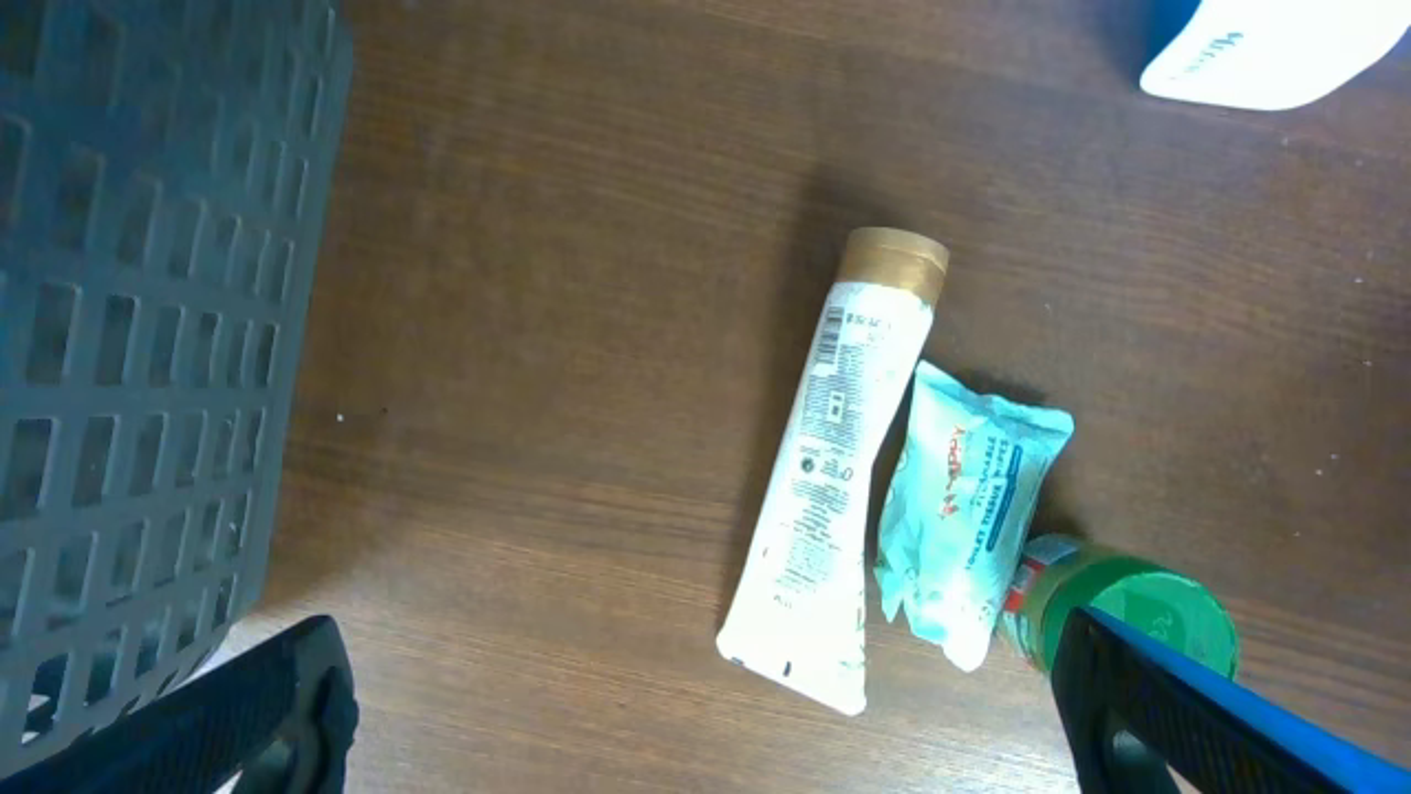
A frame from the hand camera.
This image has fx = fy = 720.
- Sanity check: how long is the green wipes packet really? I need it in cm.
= 11.4
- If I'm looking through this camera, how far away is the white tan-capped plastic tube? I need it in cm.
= 32.6
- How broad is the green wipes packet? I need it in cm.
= 6.2
